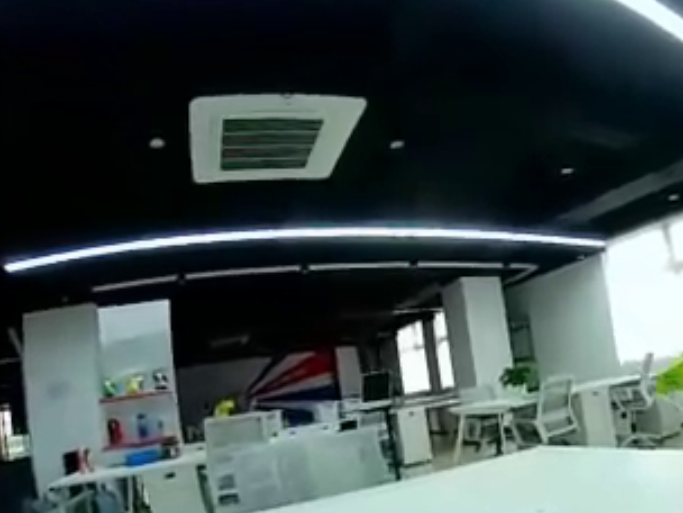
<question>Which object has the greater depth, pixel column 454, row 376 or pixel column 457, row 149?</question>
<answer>pixel column 454, row 376</answer>
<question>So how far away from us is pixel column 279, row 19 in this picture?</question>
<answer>6.9 feet</answer>
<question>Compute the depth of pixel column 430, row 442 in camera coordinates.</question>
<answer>19.2 feet</answer>
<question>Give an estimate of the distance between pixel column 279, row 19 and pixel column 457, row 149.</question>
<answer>6.0 feet</answer>
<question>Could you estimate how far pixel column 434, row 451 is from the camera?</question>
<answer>18.3 feet</answer>
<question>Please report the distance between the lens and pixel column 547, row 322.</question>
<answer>20.7 feet</answer>
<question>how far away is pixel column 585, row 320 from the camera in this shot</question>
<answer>18.8 feet</answer>
